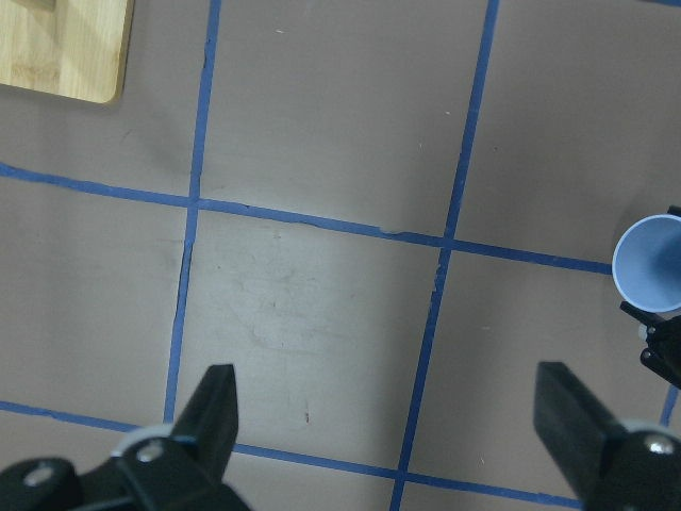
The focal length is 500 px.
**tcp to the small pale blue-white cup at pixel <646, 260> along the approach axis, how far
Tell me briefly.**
Roughly 29.3cm ahead of the tips.

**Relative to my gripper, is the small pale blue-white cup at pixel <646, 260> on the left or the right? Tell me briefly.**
Right for the small pale blue-white cup at pixel <646, 260>.

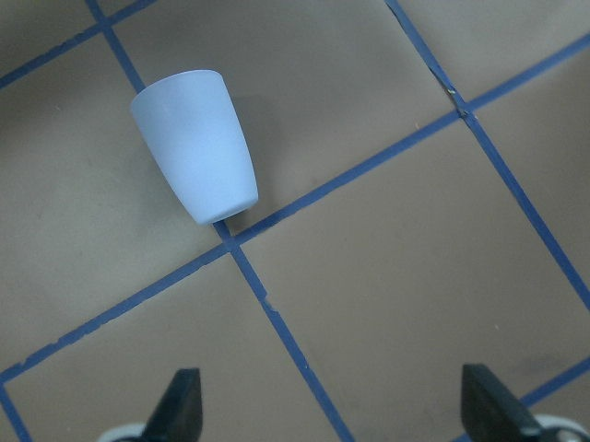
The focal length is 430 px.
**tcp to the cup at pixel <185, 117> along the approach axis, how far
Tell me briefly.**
Roughly 16.7cm ahead of the tips.

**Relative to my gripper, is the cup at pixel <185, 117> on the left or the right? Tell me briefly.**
Left for the cup at pixel <185, 117>.

